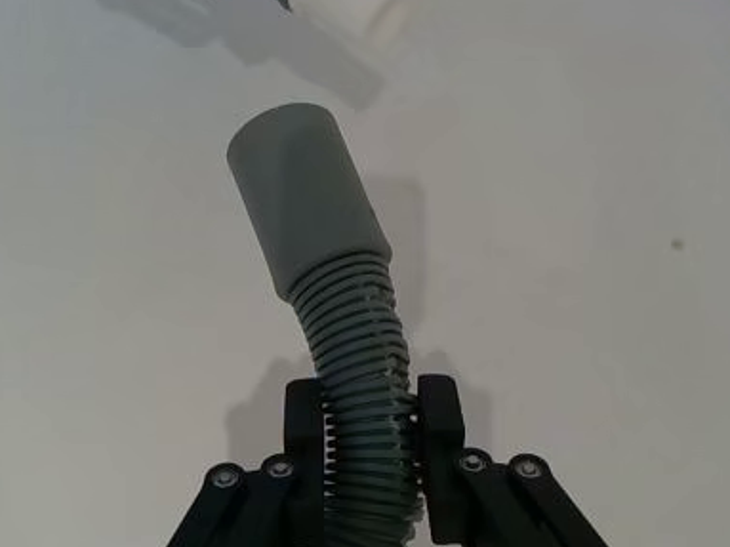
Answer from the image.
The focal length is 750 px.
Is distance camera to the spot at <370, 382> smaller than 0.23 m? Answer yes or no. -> yes
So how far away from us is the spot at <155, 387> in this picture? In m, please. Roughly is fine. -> around 0.27 m
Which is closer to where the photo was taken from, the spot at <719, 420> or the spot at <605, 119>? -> the spot at <719, 420>
